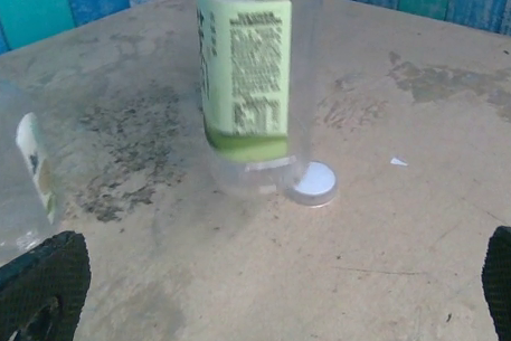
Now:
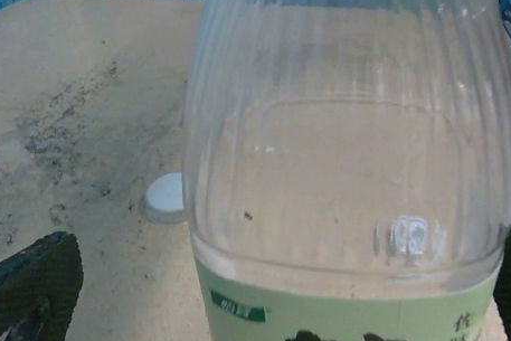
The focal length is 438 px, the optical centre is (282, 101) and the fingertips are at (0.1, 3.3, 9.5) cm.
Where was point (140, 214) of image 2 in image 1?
[283, 191]
